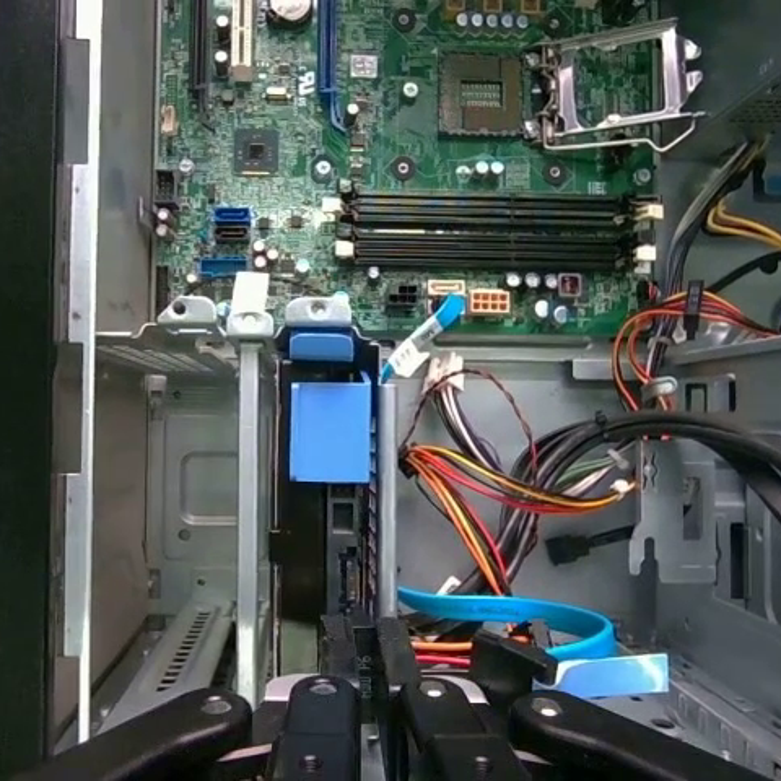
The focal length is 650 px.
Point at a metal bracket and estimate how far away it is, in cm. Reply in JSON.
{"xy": [560, 126], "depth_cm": 31.1}
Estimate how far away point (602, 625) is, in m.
0.165
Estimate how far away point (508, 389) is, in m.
0.322
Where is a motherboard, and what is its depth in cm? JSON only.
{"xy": [347, 153], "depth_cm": 31.4}
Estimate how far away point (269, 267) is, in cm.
31.0
